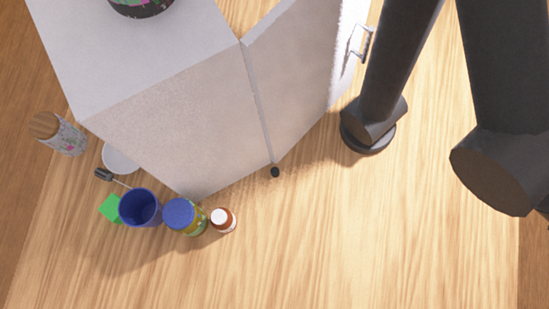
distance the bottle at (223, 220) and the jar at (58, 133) 0.388 meters
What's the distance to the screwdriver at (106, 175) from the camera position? 0.984 meters
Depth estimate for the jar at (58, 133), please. 0.913 meters
